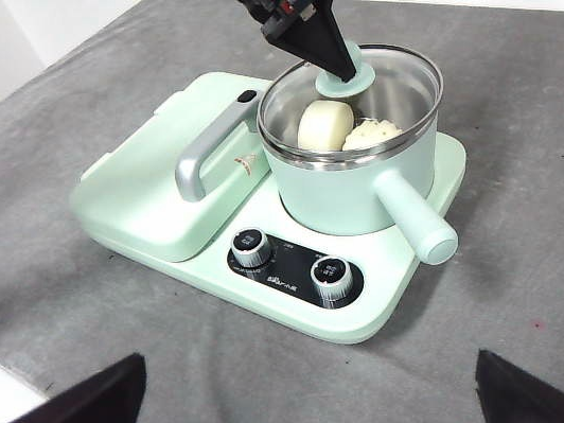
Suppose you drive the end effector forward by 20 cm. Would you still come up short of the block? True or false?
True
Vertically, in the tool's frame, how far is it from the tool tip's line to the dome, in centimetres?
6.0 cm up
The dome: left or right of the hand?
Right
